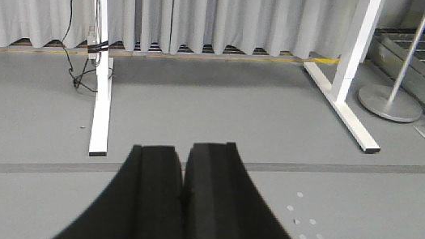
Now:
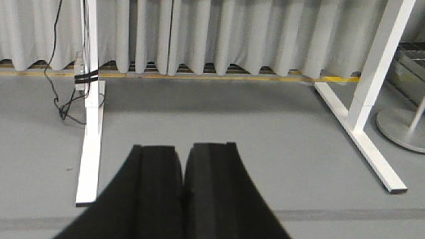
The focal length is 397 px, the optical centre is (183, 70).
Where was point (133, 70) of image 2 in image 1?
[138, 49]
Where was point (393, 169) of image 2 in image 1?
[368, 133]
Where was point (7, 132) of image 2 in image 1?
[27, 98]
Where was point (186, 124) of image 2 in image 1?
[185, 95]
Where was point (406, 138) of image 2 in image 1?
[384, 109]
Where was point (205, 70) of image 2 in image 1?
[204, 51]
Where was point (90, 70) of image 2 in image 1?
[101, 40]
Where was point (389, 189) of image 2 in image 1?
[364, 149]
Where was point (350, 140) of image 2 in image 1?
[333, 110]
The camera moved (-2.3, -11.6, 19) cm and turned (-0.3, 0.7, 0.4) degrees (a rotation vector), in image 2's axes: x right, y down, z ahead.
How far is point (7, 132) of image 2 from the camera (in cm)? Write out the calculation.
Match in image 1: (27, 98)
Lens distortion: small
Corrected for the turn = (27, 98) rotated by (0.3, -0.7, -0.4) degrees = (22, 97)
Shift in y = 97 − 132 = -35 px
Pixels from centre = 97 − 70 = 27 px
Depth = (focal length × move down − pixels from centre × move ahead) / shift = (397 × (-11.6) − 27 × 19) / (-35) = (-4605.2 − 513) / (-35) = -5118.2 / (-35) = 146.2 cm
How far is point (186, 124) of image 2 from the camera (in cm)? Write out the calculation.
Match in image 1: (185, 95)
Lens distortion: small
Corrected for the turn = (185, 95) rotated by (0.3, -0.7, -0.4) degrees = (180, 93)
Shift in y = 93 − 124 = -31 px
Pixels from centre = 93 − 70 = 23 px
Depth = (focal length × move down − pixels from centre × move ahead) / shift = (397 × (-11.6) − 23 × 19) / (-31) = (-4605.2 − 437) / (-31) = -5042.2 / (-31) = 162.7 cm
